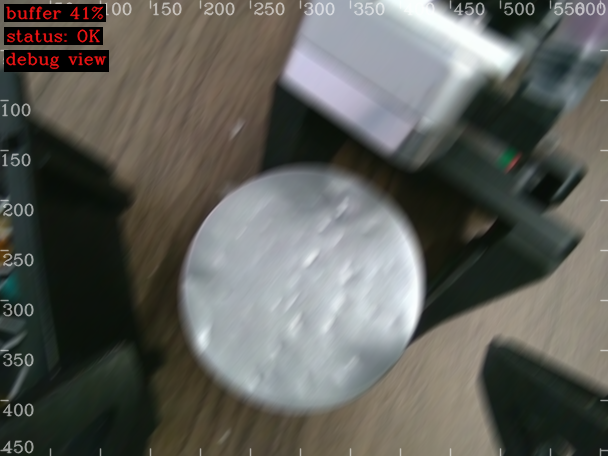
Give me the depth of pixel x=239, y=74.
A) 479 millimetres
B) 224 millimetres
B) 224 millimetres
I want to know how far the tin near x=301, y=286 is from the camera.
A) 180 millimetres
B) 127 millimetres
B) 127 millimetres
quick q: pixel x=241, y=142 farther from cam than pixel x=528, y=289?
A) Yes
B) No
A) Yes
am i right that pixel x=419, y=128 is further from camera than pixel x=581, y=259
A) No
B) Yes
A) No
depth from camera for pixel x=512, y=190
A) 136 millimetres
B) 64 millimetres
A) 136 millimetres
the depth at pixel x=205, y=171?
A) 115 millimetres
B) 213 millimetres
B) 213 millimetres
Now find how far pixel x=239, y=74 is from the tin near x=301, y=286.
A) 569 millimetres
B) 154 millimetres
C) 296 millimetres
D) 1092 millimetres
B) 154 millimetres
